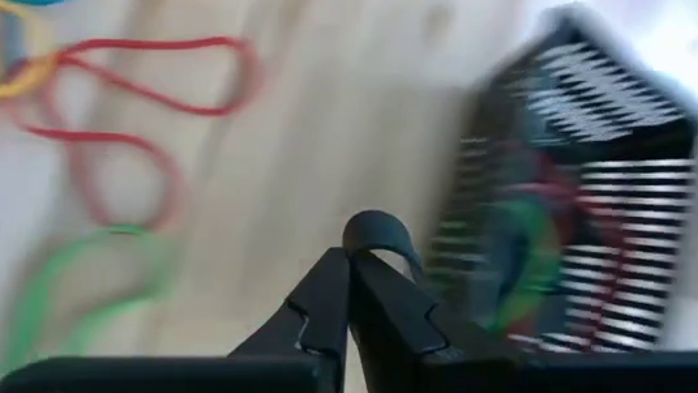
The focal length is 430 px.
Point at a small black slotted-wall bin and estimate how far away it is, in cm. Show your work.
Pixel: (573, 105)
Endpoints: (459, 148), (687, 214)
Size in pixels = √((687 - 459)² + (214 - 148)²) = 237 px
Physical size ≈ 10.8 cm
Depth = focal length · physical size / size in pixels = 430 · 10.8 / 237 = 19.6 cm
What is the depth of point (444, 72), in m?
0.205
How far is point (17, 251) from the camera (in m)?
0.141
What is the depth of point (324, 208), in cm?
18.1
